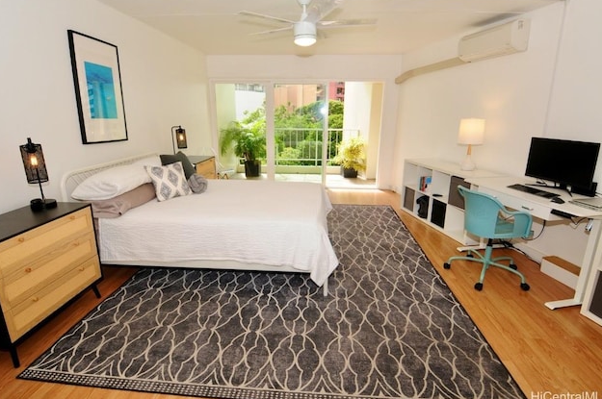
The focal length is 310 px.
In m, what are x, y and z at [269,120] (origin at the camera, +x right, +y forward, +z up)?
(-0.66, 6.33, 1.64)

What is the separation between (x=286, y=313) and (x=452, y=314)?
130 centimetres

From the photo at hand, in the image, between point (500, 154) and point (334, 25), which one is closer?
point (334, 25)

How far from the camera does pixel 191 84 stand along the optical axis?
209 inches

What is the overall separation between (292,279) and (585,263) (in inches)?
94.0

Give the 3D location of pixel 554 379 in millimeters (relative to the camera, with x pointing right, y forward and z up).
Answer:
(1508, 1831, -1072)

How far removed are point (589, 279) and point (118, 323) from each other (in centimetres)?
355

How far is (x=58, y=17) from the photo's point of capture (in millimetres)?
2612

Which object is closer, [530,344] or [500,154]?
[530,344]

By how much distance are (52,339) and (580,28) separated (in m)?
4.96

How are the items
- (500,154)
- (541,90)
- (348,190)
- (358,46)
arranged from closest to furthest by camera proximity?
(541,90)
(500,154)
(358,46)
(348,190)

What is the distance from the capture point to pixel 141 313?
2.39 m

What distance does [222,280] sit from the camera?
2.89 meters

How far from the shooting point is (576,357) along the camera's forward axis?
1.99 m

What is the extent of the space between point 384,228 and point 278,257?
211 centimetres

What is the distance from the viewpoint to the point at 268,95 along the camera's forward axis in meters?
6.20

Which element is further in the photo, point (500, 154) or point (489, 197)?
point (500, 154)

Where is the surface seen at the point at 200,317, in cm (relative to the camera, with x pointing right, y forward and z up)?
(-77, 235, -90)

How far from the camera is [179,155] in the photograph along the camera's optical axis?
3.95 m

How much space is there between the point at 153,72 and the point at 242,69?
2362 mm

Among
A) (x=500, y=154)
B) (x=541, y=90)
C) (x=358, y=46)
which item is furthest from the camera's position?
(x=358, y=46)

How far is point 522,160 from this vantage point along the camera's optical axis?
3.38 metres

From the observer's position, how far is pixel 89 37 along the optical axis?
2933 mm
